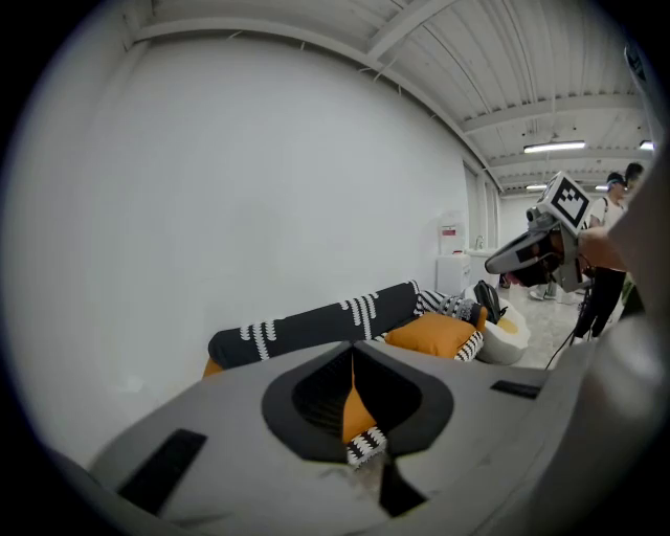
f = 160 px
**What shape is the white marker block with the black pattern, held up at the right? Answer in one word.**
Cube

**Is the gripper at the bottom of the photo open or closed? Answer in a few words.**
Mostly closed, tips nearly together

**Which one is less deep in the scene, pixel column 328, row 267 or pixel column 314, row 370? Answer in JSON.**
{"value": "pixel column 314, row 370"}

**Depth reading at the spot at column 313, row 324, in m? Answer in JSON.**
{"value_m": 0.844}

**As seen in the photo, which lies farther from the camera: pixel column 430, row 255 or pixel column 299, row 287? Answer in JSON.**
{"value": "pixel column 430, row 255"}

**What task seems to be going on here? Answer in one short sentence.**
Someone seems to be using hand-held grippers near a sofa with cushions, perhaps to tidy it.

